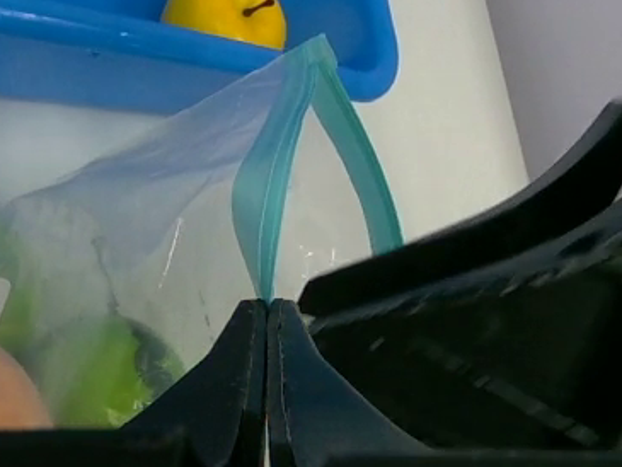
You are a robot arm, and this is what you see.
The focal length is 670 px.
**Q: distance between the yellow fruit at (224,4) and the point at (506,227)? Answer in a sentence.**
The direct distance between the yellow fruit at (224,4) and the point at (506,227) works out to 24.6 cm.

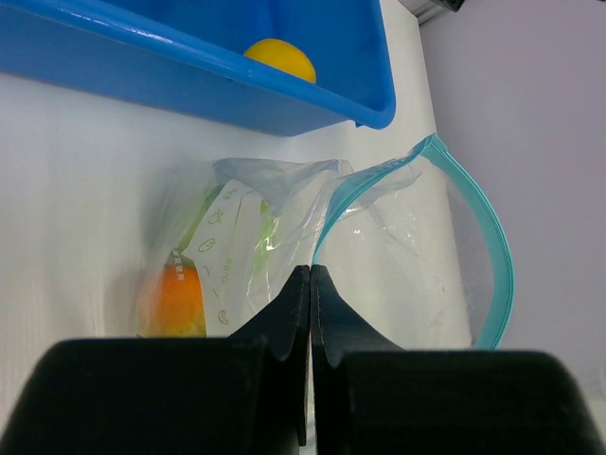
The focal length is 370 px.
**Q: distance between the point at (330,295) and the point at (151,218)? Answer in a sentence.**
The direct distance between the point at (330,295) and the point at (151,218) works out to 23.8 cm.

